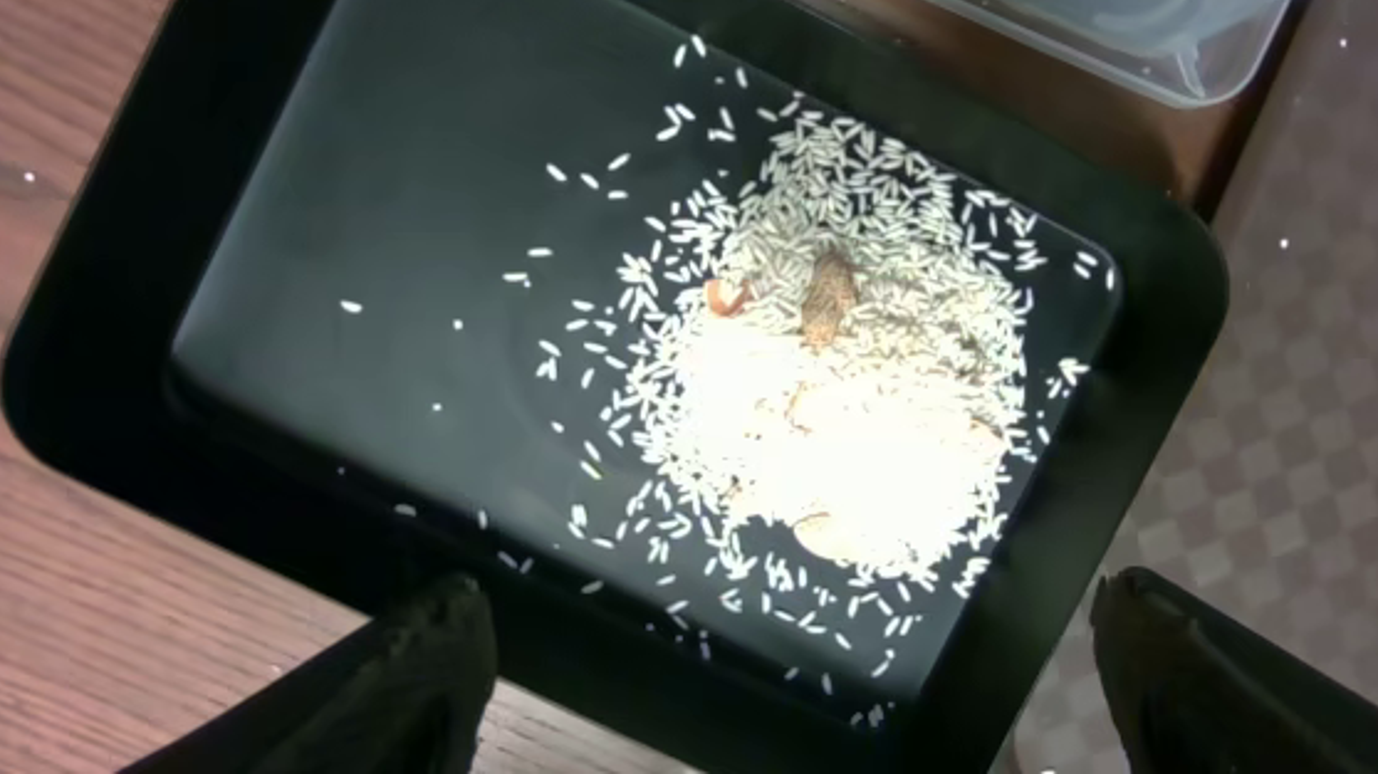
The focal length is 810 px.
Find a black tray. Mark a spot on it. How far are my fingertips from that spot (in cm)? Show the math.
Where the fingertips would meet: at (779, 615), depth ≈ 9.5 cm
Black tray: at (228, 461), depth ≈ 23.3 cm
Forward = object depth − fingertip depth = 23.3 − 9.5 = 13.8 cm
Right of the fingertips ≈ -16.3 cm
Down from the fingertips ≈ 0.5 cm
Straight-line distance = √(forward² + right² + down²) = √(13.8² + (-16.3)² + 0.5²) = 21.4 cm
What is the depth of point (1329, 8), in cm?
24.0
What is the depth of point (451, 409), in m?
0.238
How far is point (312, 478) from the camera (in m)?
0.238
